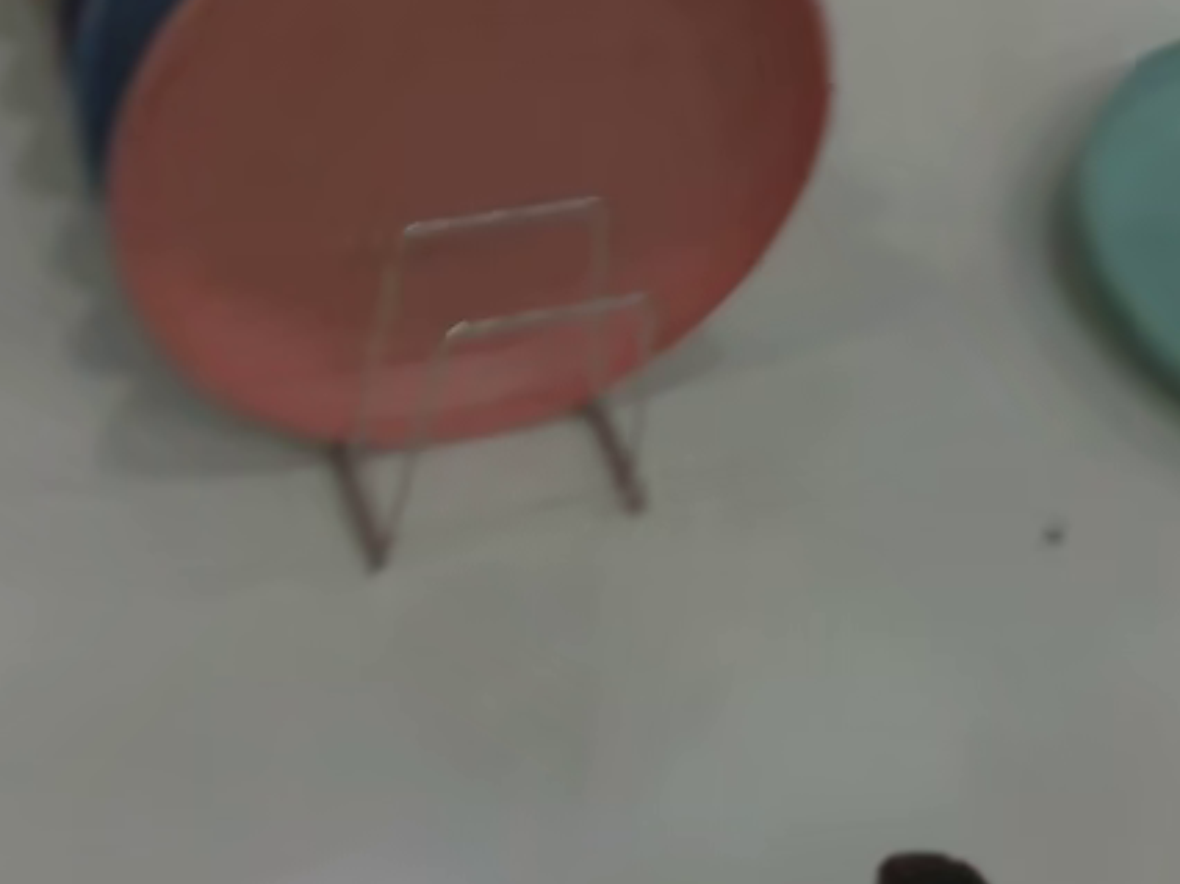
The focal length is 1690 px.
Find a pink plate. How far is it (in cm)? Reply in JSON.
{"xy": [378, 70], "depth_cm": 42.6}
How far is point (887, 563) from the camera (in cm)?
53.8
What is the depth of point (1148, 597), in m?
0.546
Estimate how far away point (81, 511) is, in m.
0.503
